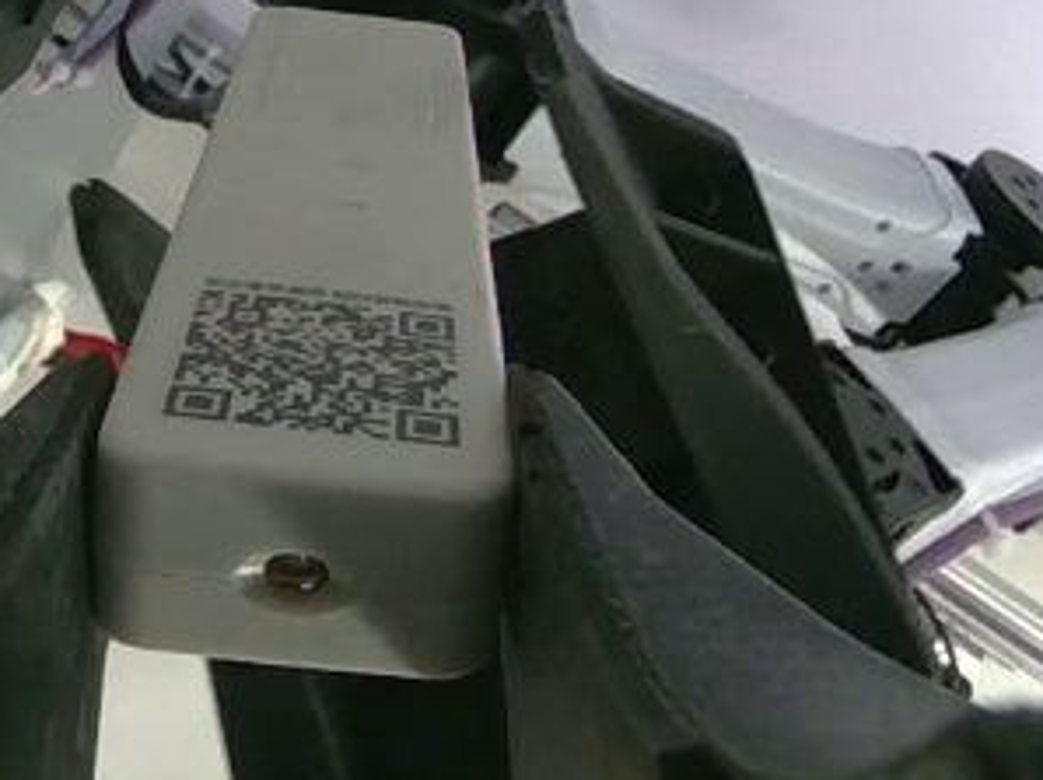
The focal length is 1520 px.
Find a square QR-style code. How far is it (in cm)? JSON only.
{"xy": [306, 362], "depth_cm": 13.6}
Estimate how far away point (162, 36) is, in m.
0.825
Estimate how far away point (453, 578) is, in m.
0.123
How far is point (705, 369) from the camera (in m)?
0.228
